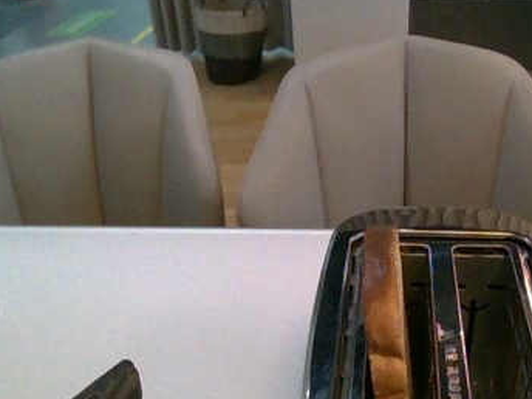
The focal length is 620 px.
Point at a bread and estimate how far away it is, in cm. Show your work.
Pixel: (388, 345)
Endpoints: (365, 318), (404, 315)
Size in the image = sqrt((404 - 365)**2 + (318 - 315)**2) = 39 px
Physical size ~ 1.9 cm
Depth = focal length * physical size / size in the image = 620 * 1.9 / 39 = 30.2 cm
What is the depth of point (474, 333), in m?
0.440
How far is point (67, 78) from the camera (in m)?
0.942
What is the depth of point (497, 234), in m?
0.411
